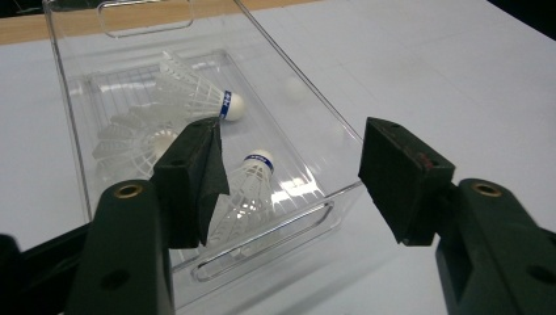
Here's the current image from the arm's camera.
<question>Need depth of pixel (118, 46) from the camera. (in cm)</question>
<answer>32.7 centimetres</answer>
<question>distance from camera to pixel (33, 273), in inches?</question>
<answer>2.5 inches</answer>
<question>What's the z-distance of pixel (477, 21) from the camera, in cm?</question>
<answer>48.6 centimetres</answer>
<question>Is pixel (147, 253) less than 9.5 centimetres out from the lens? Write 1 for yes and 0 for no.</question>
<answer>1</answer>
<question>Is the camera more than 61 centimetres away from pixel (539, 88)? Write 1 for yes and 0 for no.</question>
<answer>0</answer>
